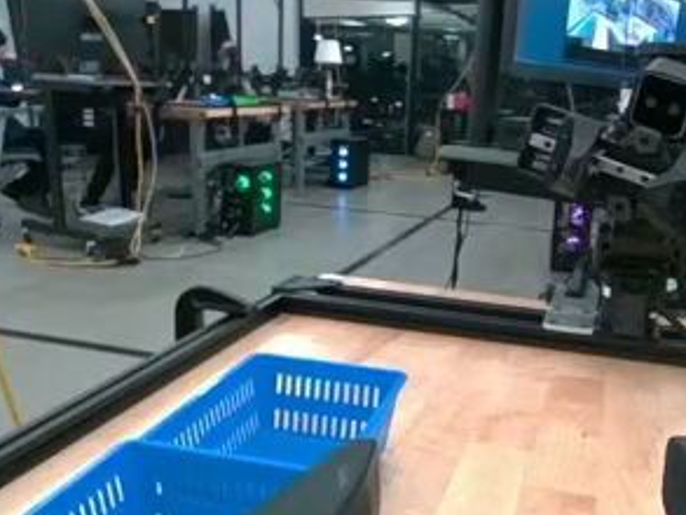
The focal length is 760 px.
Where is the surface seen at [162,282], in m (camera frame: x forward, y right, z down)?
(3.296, -0.737, 0.111)

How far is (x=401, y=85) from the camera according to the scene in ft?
17.009

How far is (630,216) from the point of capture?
0.544 meters

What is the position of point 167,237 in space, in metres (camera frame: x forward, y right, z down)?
(4.082, -0.884, -0.091)

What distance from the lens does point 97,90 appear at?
3.651m

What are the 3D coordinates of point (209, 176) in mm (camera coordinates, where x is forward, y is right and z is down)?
(3975, -649, -393)

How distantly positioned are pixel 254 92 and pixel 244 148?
578mm

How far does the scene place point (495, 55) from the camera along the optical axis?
3.047 feet

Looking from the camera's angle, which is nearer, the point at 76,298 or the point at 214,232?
the point at 76,298

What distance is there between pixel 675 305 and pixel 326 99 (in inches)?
171.04

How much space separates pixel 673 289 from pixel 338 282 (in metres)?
0.373

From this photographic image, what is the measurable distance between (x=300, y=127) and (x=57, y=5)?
1.599m

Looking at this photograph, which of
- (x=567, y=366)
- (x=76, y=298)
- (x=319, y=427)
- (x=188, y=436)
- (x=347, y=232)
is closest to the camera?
(x=188, y=436)

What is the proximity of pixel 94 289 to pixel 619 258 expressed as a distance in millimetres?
2792

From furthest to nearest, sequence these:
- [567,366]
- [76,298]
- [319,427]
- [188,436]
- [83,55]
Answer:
1. [83,55]
2. [76,298]
3. [567,366]
4. [319,427]
5. [188,436]

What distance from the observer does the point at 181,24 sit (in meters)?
4.032

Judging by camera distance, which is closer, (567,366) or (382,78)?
(567,366)

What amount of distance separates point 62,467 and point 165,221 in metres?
3.661

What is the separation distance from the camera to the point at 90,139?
151.87 inches

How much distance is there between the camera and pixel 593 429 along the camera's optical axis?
0.570 m

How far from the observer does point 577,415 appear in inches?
23.37

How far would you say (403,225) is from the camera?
4.417m

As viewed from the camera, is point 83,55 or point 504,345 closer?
point 504,345
